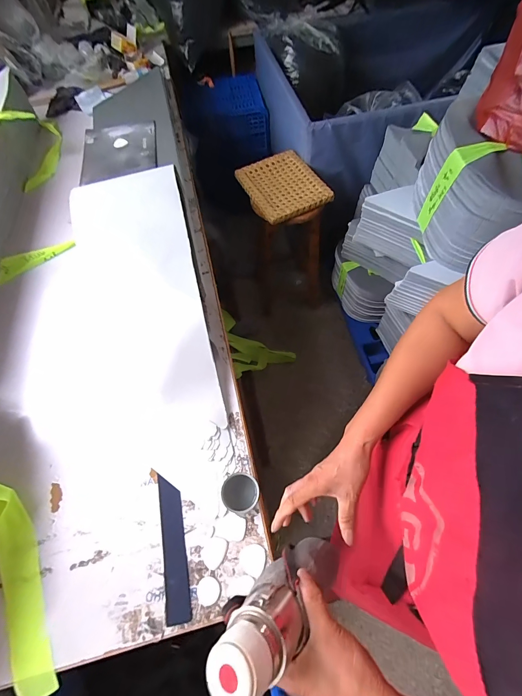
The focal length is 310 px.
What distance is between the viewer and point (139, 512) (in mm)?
565

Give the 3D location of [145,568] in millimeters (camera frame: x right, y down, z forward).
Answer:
(-194, 371, 524)

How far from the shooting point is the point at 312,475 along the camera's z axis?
428 mm

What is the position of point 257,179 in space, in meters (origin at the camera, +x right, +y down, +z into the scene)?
(-0.010, -0.630, 1.173)

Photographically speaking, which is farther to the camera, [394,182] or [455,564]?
[394,182]

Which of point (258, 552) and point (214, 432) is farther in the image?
point (214, 432)

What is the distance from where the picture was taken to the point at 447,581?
0.24m

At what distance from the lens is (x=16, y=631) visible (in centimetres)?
48.5

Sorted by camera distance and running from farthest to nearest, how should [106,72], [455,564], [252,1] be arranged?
[252,1] > [106,72] > [455,564]

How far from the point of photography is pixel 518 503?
21.2cm

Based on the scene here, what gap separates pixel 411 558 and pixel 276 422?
1085mm

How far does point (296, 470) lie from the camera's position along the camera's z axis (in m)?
1.30

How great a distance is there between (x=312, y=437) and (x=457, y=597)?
1160 mm

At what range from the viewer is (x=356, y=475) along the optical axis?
40.0 cm

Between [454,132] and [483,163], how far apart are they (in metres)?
0.13

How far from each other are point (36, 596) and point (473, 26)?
9.987 ft

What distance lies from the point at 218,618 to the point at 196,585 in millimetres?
58

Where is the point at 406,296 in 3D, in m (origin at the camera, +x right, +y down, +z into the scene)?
(0.436, -0.153, 0.916)

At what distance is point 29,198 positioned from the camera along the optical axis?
3.355 ft

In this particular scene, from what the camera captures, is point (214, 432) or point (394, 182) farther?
point (394, 182)

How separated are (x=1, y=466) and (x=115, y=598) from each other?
0.31 meters

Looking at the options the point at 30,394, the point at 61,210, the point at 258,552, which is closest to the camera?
the point at 258,552

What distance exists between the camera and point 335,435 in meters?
1.38
